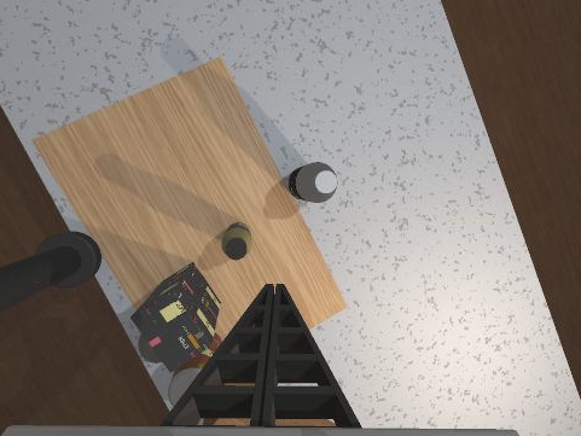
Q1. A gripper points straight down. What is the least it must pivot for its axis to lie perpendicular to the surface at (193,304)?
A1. 90 deg.

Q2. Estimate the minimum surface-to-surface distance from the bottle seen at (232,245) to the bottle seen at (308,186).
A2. 9.8 centimetres.

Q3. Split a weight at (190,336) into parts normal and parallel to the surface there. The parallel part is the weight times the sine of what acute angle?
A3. 0 deg.

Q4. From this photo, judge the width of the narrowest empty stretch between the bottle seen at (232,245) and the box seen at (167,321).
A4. 6.8 centimetres.

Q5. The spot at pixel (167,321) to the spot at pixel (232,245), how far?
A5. 12.3 centimetres.

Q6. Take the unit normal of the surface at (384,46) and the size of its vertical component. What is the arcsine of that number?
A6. 90 deg.

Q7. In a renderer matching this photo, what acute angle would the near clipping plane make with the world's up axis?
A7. 80 deg.

